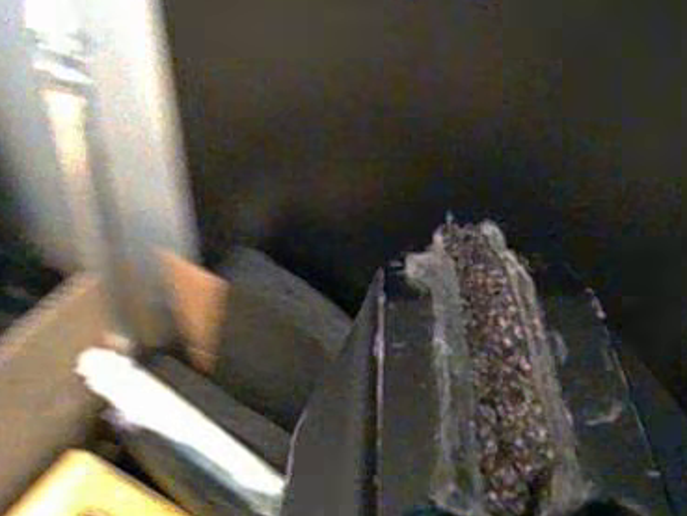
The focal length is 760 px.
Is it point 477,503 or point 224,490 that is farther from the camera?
point 224,490

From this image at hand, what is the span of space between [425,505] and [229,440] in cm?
40.3

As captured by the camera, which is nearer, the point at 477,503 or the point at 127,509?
the point at 477,503

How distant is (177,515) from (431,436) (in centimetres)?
43.3

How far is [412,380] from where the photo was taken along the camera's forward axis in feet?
0.241

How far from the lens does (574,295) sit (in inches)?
3.32

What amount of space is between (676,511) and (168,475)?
0.427 metres

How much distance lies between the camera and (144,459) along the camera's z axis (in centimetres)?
46.9

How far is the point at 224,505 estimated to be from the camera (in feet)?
1.429

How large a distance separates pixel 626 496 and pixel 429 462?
0.017m

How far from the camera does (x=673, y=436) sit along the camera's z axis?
7.1 centimetres

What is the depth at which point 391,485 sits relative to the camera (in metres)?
0.065

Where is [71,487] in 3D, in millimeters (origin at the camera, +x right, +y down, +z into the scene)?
(-162, 136, 473)

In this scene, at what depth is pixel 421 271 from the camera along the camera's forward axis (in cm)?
9.0

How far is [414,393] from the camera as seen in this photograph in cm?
7.2

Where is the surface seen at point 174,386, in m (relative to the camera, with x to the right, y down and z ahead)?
(-0.104, 0.078, 0.478)

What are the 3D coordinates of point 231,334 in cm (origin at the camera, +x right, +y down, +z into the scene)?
(-6.8, 4.6, 47.4)

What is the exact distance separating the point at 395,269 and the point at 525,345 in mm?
21

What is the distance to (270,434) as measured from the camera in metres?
0.465
